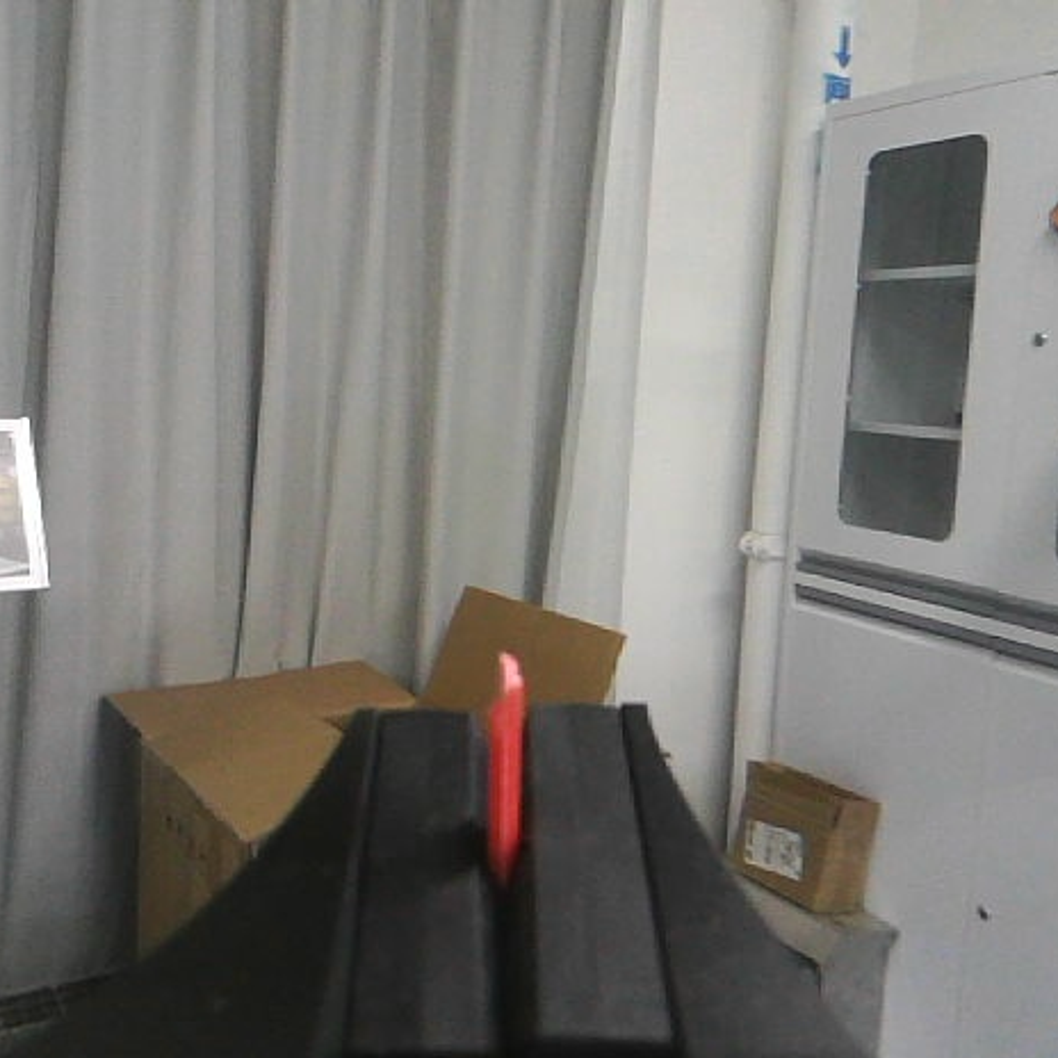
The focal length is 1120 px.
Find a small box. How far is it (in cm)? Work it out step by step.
Pixel: (799, 833)
Edge pixels: (737, 827), (872, 853)
Size in the image = √((872 − 737)² + (853 − 827)²) = 137 px
True size ≈ 22.2 cm
Depth = focal length × true size / size in the image = 1120 × 22.2 / 137 = 181.5 cm
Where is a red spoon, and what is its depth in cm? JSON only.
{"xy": [507, 764], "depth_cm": 9.2}
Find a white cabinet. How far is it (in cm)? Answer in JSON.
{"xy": [981, 505], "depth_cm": 170.6}
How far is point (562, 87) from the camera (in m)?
2.00
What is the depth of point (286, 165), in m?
1.79
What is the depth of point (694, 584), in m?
2.20
